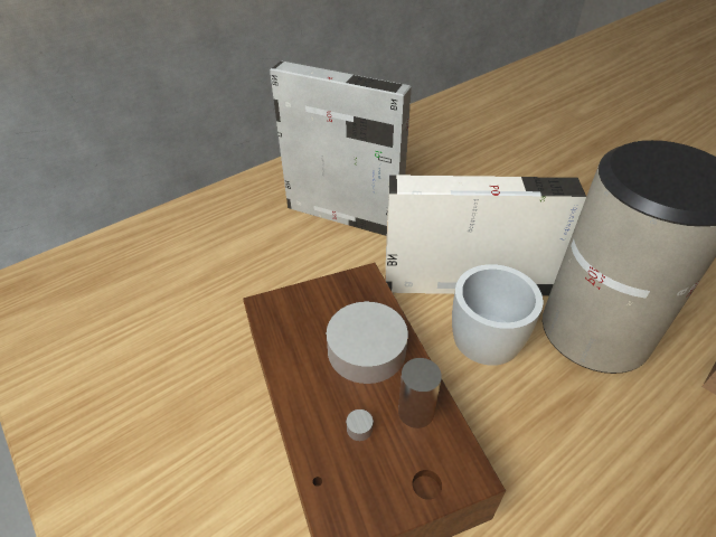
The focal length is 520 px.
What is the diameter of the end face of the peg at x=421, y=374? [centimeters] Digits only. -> 1.8
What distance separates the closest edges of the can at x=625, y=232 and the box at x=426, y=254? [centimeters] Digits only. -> 0.4
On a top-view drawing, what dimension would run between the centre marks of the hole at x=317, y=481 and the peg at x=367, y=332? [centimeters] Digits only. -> 7.5
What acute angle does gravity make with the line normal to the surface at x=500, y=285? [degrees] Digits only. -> 88
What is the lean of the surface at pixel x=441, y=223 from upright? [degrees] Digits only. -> 0
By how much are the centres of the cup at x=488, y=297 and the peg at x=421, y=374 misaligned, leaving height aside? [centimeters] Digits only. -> 8.9
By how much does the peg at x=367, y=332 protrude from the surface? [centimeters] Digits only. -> 1.5
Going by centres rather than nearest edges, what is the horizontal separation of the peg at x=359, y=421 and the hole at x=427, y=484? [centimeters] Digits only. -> 4.0
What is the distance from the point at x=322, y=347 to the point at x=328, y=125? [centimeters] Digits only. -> 15.5
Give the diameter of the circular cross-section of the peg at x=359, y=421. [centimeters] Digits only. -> 1.2
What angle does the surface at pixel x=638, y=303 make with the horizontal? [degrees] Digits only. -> 90
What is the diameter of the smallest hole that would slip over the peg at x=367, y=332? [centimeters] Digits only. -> 4.2
